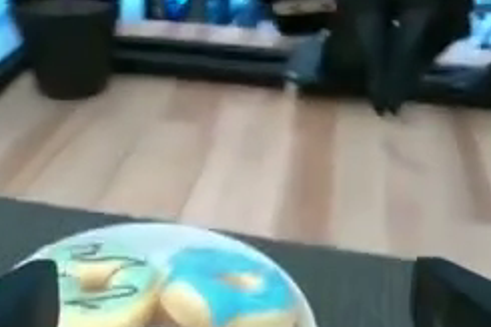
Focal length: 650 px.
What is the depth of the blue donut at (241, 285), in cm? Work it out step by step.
Real span: about 7.3 cm
Edge pixels: (169, 279), (293, 302)
Apparent span = sqrt((293 - 169)^2 + (302 - 279)^2) = 126 px
Depth = focal length * real span / apparent span = 650 * 7.3 / 126 = 37.7 cm
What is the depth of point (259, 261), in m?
0.413
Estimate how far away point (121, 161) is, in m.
0.587
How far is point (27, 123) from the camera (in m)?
0.651
